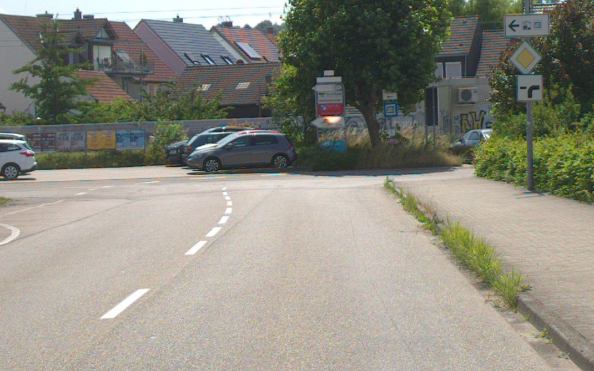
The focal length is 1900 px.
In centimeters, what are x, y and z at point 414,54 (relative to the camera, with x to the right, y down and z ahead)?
(457, -505, 7375)

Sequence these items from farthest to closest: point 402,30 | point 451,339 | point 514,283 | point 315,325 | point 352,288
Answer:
point 402,30 > point 352,288 > point 514,283 > point 315,325 > point 451,339

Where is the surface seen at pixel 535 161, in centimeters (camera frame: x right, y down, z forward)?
(585, -59, 4642)

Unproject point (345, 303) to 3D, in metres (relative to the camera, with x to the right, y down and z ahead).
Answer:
(0.45, 1.08, 17.44)

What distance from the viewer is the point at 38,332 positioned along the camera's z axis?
15.4 meters

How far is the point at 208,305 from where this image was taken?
17.2 m

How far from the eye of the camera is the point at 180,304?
17264 mm

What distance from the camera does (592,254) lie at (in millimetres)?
21290

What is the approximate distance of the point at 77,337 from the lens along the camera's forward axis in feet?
48.5

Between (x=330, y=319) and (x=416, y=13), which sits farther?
(x=416, y=13)

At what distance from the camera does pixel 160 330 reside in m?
15.0

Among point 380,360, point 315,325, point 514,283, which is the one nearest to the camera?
point 380,360

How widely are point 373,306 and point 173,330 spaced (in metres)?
2.72

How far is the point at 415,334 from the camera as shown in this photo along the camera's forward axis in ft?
48.6

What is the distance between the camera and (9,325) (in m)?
16.2

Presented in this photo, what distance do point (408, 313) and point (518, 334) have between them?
210 cm

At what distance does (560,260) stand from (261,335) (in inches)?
281

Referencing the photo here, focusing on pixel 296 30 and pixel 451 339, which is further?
pixel 296 30

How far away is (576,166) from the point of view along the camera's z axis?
3788 centimetres

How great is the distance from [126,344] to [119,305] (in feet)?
10.7

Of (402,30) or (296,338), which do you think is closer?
(296,338)

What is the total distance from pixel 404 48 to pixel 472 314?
5774cm

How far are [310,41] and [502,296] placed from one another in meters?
59.0
